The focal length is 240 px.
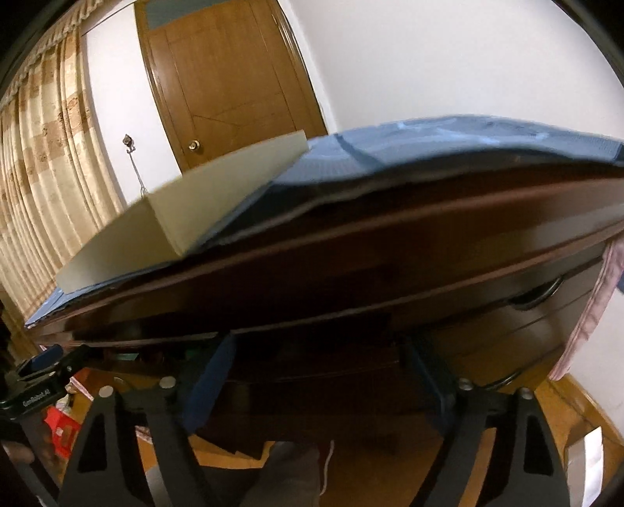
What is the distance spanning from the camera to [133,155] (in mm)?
1012

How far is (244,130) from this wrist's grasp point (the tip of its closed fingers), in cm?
141.7

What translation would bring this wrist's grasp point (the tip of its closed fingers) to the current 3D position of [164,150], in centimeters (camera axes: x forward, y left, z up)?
(95.2, 88.1, 73.5)

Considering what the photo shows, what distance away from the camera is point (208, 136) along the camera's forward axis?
1.14 metres

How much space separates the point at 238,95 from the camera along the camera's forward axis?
3.525 feet

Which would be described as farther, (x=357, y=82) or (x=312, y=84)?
(x=312, y=84)

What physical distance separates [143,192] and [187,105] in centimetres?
58.8

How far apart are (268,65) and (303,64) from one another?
0.22 meters

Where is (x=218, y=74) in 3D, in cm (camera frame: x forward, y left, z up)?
(96.7, 55.8, 113.2)

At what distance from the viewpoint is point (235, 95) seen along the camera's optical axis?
42.08 inches

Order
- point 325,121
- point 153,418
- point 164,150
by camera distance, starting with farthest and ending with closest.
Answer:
point 325,121 > point 164,150 > point 153,418

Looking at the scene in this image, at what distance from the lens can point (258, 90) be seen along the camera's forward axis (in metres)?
1.09

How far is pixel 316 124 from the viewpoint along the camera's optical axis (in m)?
1.30

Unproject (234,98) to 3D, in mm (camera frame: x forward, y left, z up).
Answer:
(1075, 463, 992)

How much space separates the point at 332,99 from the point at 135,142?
1.21 m

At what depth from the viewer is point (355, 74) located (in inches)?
33.26

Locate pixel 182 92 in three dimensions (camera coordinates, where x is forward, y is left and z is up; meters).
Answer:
(0.947, 0.764, 1.026)

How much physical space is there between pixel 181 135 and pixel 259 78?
56.6cm

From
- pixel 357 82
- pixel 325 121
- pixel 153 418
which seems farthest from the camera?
pixel 325 121

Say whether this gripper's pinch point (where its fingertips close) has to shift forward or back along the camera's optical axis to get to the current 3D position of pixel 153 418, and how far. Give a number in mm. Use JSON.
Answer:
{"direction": "back", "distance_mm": 80}

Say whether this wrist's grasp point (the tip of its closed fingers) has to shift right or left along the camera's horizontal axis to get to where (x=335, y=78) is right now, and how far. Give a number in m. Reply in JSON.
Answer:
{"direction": "right", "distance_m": 0.114}

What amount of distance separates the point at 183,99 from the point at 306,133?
794 millimetres

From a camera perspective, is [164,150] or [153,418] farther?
[164,150]

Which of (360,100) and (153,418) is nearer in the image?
(153,418)

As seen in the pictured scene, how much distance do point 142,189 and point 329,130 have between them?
4.003ft

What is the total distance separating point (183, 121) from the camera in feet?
3.42

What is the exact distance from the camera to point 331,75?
1.01 metres
